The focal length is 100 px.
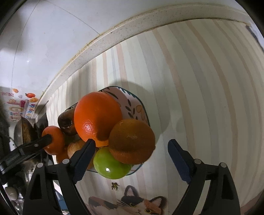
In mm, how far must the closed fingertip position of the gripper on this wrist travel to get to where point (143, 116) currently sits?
37

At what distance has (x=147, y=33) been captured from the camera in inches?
6.94

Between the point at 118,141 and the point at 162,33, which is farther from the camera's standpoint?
the point at 162,33

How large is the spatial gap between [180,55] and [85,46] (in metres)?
0.22

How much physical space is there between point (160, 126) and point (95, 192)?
0.26m

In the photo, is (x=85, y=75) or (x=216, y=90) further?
(x=85, y=75)

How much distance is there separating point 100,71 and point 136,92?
114 millimetres

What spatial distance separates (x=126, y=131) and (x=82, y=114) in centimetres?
6.4

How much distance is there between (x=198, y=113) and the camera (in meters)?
0.13

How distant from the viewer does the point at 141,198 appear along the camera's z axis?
0.15 metres

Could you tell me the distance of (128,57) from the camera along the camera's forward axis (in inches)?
7.57

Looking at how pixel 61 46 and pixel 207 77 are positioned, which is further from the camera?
pixel 61 46

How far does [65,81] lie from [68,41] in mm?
179

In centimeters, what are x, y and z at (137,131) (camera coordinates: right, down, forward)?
(0.6, 1.8, 9.8)

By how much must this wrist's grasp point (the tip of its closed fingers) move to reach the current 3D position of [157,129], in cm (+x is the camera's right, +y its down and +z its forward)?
(4.0, -0.9, 2.9)

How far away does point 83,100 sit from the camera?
13.0cm

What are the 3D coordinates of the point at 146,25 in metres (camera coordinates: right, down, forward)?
(0.033, -0.192, 0.163)

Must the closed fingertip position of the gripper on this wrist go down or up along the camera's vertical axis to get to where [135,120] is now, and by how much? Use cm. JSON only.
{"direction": "up", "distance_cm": 2.8}

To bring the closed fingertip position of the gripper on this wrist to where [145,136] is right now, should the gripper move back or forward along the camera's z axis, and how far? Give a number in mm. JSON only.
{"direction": "back", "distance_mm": 32}

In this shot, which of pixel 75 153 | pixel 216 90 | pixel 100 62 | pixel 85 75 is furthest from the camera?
pixel 85 75

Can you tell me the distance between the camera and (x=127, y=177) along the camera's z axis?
0.568ft

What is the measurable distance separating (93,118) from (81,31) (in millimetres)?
202

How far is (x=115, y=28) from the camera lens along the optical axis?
16.6cm

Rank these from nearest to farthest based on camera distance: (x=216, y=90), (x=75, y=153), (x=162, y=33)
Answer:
(x=75, y=153) < (x=216, y=90) < (x=162, y=33)

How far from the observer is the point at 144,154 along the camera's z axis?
3.80 inches

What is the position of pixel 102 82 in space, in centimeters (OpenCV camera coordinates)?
(-6.5, -6.7, 21.8)

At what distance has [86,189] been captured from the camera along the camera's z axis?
230 millimetres
